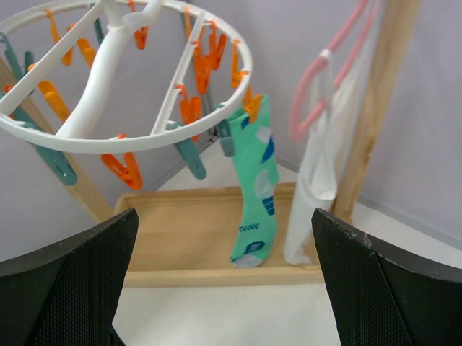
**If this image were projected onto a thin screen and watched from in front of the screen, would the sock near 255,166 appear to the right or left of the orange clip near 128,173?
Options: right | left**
right

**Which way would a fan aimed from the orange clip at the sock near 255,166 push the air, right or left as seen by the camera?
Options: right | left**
right

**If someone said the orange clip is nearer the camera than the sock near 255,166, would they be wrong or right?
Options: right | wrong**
right

